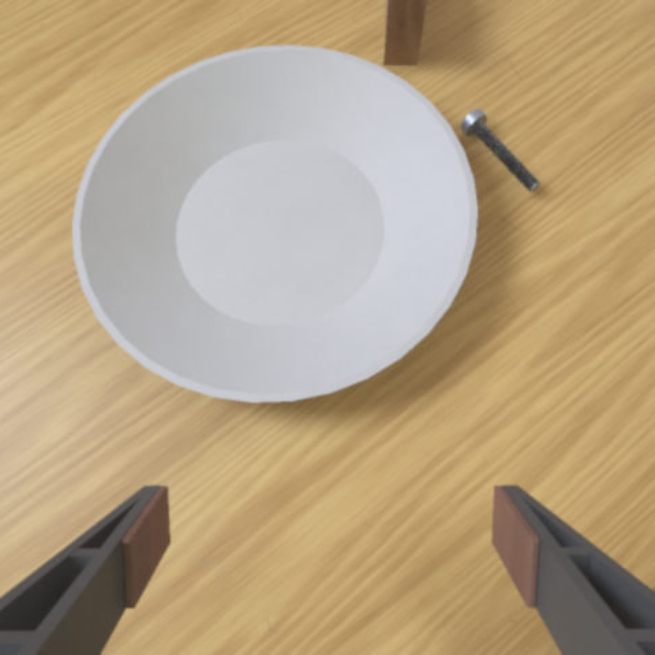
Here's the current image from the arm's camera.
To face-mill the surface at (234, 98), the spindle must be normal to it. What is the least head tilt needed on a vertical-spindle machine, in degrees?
34°
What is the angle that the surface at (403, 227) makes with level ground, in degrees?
27°
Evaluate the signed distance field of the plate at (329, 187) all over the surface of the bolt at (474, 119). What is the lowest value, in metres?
0.02 metres
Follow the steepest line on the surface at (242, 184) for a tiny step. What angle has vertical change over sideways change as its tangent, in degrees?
0°
